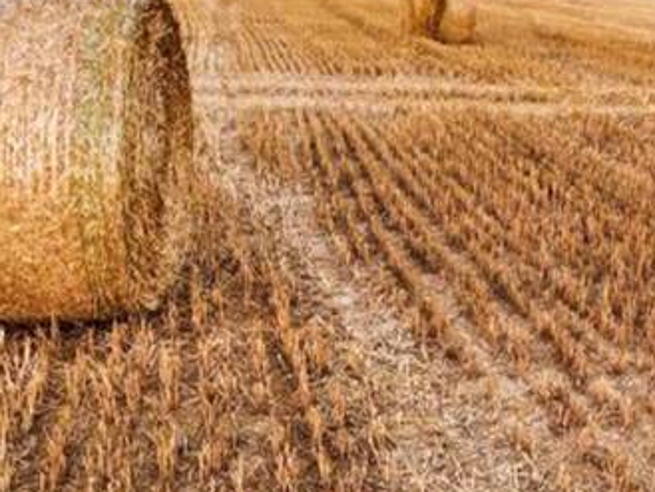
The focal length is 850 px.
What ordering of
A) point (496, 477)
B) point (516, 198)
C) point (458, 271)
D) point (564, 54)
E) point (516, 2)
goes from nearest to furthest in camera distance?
point (496, 477) < point (458, 271) < point (516, 198) < point (564, 54) < point (516, 2)

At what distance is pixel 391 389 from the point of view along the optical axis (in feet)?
16.3

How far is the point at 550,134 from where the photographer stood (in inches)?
405

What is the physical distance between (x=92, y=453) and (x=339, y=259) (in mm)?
2801

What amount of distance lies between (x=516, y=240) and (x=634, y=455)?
9.60 ft

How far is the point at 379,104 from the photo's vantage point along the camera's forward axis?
12.2 meters

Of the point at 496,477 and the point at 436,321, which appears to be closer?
the point at 496,477

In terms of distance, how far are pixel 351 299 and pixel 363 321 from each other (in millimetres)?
371

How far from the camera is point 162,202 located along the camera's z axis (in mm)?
6364

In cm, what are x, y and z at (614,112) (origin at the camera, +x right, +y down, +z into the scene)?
(405, -187, 1144)

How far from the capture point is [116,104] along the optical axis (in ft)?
18.3

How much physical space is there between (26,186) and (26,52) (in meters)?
0.84

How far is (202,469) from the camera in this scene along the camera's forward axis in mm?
4338

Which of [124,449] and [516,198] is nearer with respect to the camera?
[124,449]

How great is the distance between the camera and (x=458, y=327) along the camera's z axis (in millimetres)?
5665

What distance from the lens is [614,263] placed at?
647cm

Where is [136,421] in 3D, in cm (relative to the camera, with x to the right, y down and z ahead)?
(-97, 88, 478)

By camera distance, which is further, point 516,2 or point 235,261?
point 516,2

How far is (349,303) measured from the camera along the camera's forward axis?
609cm

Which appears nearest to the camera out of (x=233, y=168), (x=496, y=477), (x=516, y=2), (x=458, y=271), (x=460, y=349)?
(x=496, y=477)

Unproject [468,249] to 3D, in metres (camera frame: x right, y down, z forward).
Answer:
(1.16, 0.02, 6.87)

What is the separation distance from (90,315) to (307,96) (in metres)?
7.79

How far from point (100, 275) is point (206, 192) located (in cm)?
303
